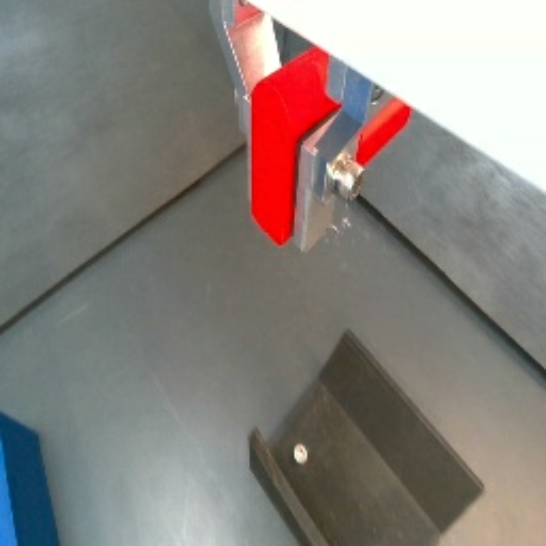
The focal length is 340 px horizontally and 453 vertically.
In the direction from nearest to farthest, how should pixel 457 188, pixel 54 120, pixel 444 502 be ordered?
pixel 444 502 < pixel 54 120 < pixel 457 188

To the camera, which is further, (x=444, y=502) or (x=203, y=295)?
(x=203, y=295)

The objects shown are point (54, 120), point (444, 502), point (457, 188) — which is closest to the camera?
point (444, 502)

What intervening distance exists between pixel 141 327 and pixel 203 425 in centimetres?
8.9

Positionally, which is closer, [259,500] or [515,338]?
[259,500]

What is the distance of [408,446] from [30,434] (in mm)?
282

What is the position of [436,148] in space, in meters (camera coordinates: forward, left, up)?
(0.325, -0.166, 0.093)

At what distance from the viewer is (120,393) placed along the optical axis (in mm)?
275

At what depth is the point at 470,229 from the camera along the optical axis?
1.021 ft

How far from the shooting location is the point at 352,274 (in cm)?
33.1

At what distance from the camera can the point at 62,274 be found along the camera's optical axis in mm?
308

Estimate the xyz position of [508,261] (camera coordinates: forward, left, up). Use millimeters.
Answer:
(297, -217, 9)

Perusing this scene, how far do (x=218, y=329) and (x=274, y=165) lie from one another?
7.67 inches

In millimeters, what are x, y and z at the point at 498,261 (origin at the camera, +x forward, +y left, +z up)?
(301, -211, 10)

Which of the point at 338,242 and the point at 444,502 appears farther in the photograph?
the point at 338,242

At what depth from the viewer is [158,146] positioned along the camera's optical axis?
1.120 feet

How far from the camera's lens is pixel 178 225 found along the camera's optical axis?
1.147 ft

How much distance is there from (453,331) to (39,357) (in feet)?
1.216

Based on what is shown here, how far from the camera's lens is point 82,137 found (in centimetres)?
30.5

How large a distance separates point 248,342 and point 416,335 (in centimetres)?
15.4

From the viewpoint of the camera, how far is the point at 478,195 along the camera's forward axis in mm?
308

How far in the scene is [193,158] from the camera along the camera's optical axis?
36.1cm

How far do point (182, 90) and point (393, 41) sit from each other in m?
0.319
